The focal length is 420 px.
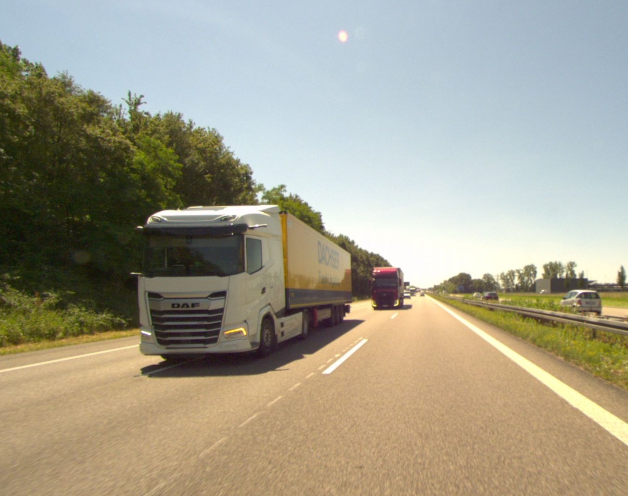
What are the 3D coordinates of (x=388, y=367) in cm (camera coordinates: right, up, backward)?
(159, -261, -909)

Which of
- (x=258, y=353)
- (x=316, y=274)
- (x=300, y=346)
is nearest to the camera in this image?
(x=258, y=353)

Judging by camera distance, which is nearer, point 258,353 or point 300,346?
point 258,353

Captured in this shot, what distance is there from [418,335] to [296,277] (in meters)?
5.09

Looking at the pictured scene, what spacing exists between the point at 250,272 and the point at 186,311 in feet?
6.26

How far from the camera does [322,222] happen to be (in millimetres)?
63871

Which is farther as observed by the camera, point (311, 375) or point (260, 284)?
point (260, 284)

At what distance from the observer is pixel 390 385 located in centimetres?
720

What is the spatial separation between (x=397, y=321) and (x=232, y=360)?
41.9ft

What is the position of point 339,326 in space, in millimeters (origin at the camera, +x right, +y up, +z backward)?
(1199, -3904, -21441)

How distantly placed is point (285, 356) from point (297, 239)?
156 inches

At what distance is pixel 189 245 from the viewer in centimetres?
1056

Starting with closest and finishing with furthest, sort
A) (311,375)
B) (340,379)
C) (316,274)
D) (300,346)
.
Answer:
(340,379)
(311,375)
(300,346)
(316,274)

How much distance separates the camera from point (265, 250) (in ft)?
37.4

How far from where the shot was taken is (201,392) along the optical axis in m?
7.98

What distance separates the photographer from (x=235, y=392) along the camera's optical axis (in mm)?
7606

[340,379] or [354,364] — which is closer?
[340,379]

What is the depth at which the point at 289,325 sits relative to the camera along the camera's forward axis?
12.9 metres

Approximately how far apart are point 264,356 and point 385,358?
2.96 m

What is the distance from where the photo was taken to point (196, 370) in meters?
10.4

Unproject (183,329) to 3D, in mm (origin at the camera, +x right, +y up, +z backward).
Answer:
(-2775, -1793, -10043)

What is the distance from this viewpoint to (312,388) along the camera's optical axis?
7.53 metres

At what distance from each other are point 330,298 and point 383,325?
327cm
